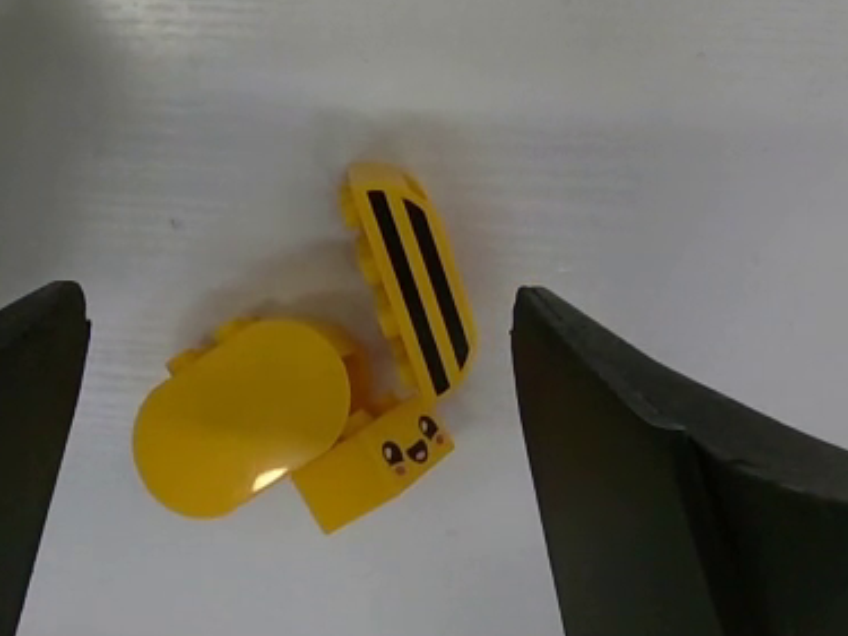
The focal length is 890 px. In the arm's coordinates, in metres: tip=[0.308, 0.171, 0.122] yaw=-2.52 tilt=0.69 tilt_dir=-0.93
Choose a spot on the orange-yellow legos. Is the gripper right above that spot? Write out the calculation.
Orange-yellow legos: pixel (310, 413)
Spot straight below the gripper: (318, 191)
Gap right in the image ≈ 0.000 m
Gap up in the image ≈ -0.052 m
Image right, in the arm's axes = (cos(yaw), sin(yaw)) = (cos(-2.52), sin(-2.52)) = (-0.813, -0.582)
Image up, in the arm's axes = (-sin(yaw), cos(yaw)) = (0.582, -0.813)
Move = gap right * image right + gap up * image up = 0.000 * (-0.813, -0.582) + (-0.052) * (0.582, -0.813) = (-0.030, 0.042) m
New position = tip + move = (0.308, 0.171) + (-0.030, 0.042) = (0.278, 0.213) m
Length of the move = sqrt((-0.030)^2 + 0.042^2) = 0.052 m
Lined up (within 0.02 m)? 0.052 >= 0.02, so no
